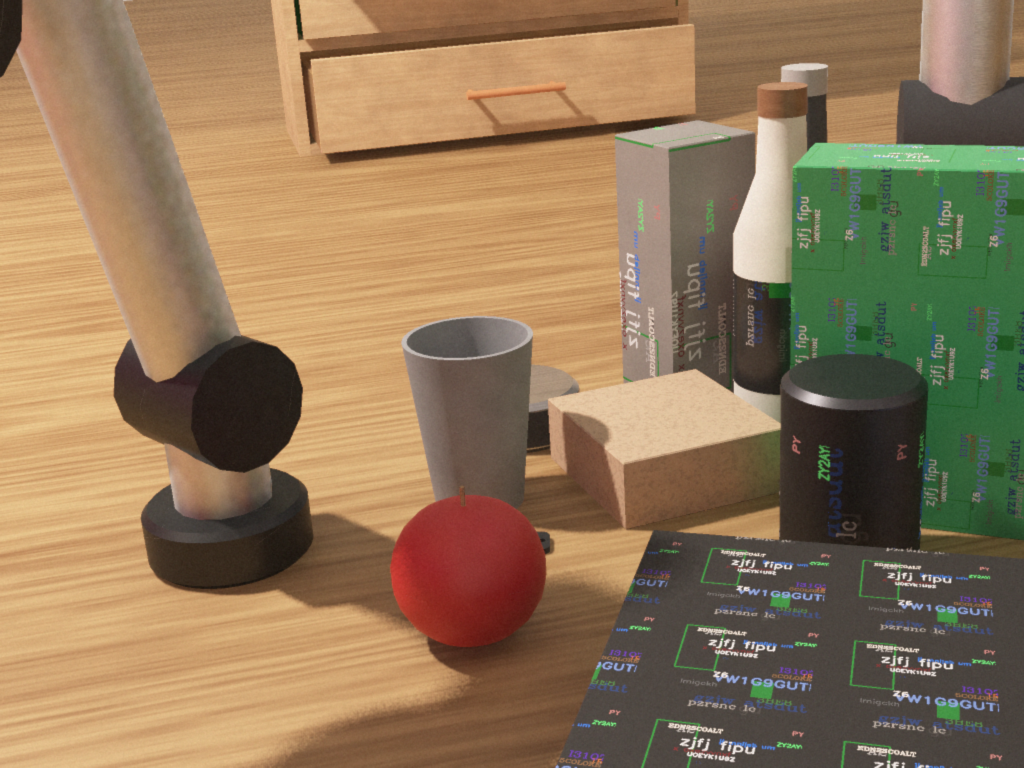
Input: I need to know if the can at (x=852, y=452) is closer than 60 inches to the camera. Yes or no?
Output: yes
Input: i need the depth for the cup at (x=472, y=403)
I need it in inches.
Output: roughly 31 inches
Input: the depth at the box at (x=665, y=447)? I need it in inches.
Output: roughly 31 inches
